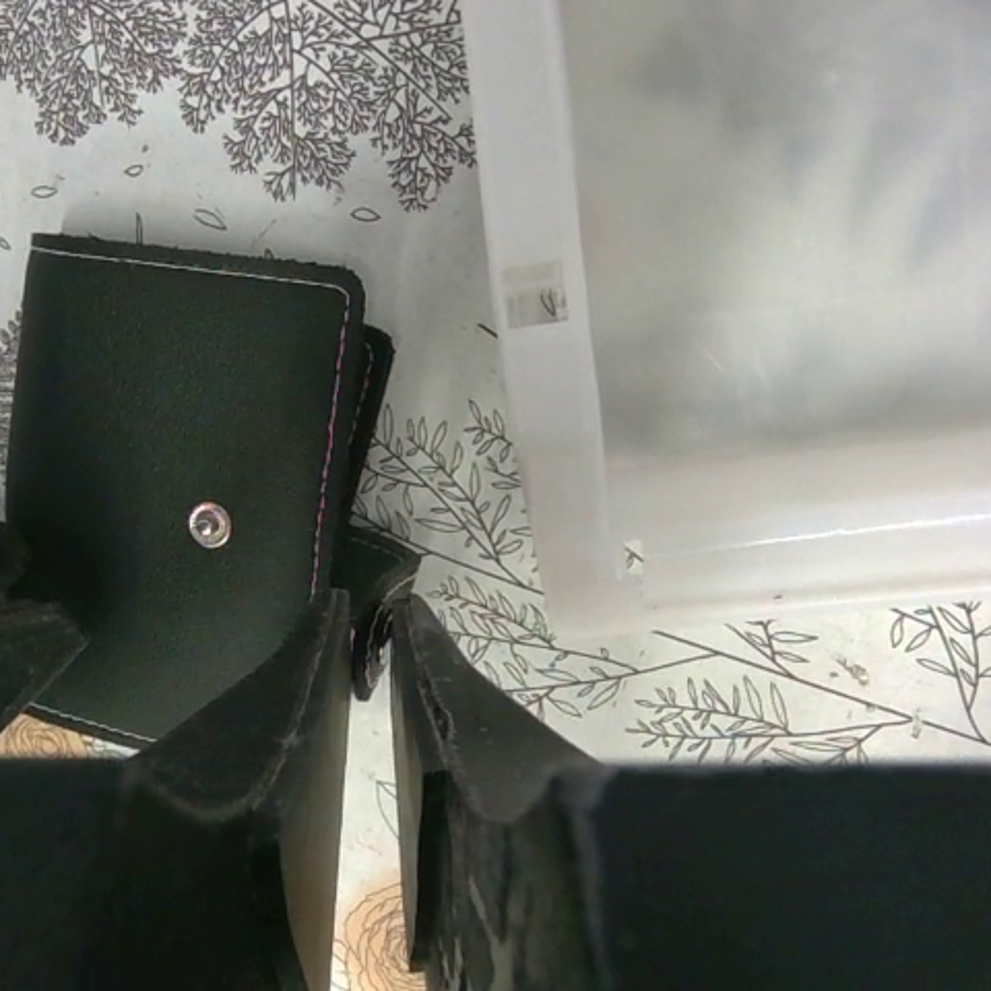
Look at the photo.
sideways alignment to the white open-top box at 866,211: 9.0 centimetres to the right
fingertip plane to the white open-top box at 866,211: 6.3 centimetres
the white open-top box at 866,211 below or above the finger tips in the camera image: above
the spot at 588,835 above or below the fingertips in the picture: below
